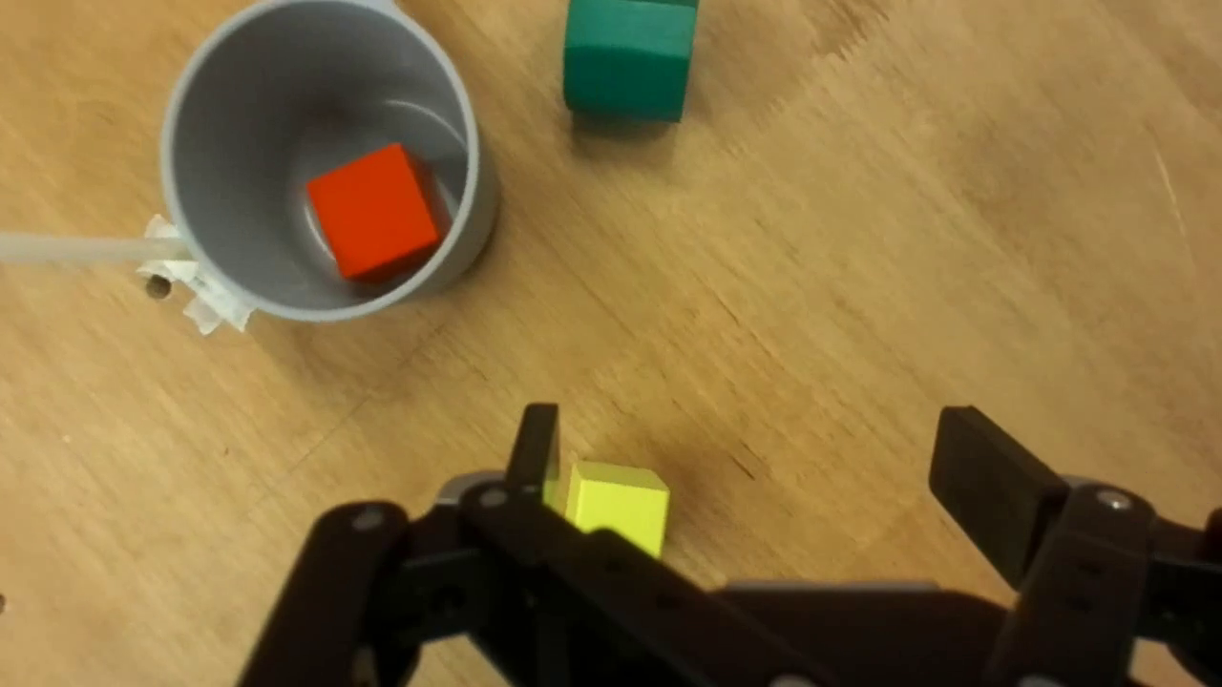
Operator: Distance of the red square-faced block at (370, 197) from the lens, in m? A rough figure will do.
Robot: 0.21
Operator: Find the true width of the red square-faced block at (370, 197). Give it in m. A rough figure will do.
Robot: 0.03
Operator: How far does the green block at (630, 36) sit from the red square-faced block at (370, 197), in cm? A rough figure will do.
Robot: 9
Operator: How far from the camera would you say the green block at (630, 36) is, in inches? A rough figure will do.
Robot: 8
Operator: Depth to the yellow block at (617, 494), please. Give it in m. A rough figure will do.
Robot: 0.21
